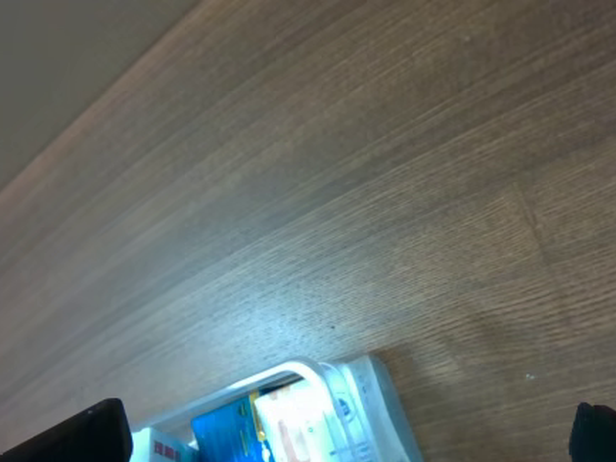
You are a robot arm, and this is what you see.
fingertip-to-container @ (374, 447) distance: 9 inches.
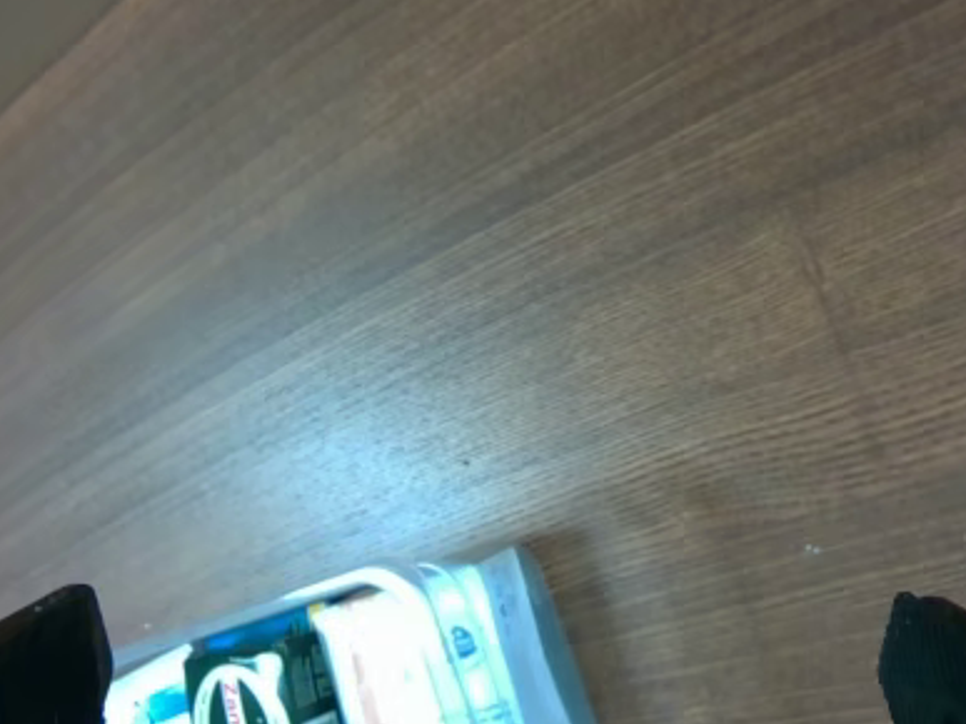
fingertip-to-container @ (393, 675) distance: 9 inches.
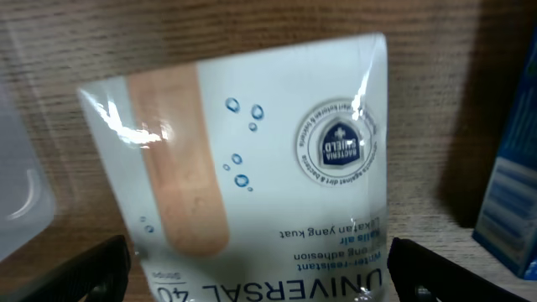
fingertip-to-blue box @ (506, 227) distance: 3 inches.
